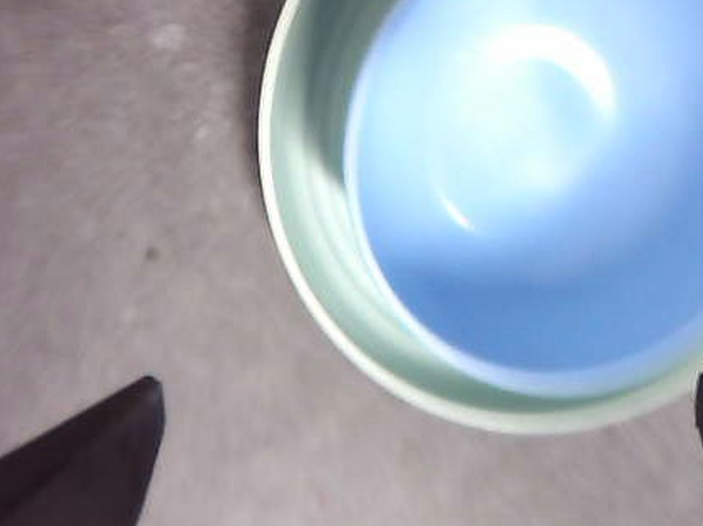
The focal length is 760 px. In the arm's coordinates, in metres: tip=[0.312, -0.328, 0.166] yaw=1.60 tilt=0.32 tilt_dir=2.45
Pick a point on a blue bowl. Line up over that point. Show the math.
Blue bowl: at (581, 117)
Going straight down, the gripper lands at: (367, 277)
Error right in the image: about 0.081 m
Error up in the image: about 0.045 m
Image right, in the arm's axes = (cos(yaw), sin(yaw)) = (cos(1.60), sin(1.60)) = (-0.029, 1.000)
Image up, in the arm's axes = (-sin(yaw), cos(yaw)) = (-1.000, -0.029)
Move = error right * image right + error up * image up = 0.081 * (-0.029, 1.000) + 0.045 * (-1.000, -0.029) = (-0.047, 0.080) m
Goal = tip + move = (0.312, -0.328) + (-0.047, 0.080) = (0.265, -0.248) m
Length of the move = sqrt((-0.047)^2 + 0.080^2) = 0.093 m
Lined up to begin with (within 0.02 m)? 0.093 >= 0.02, so no
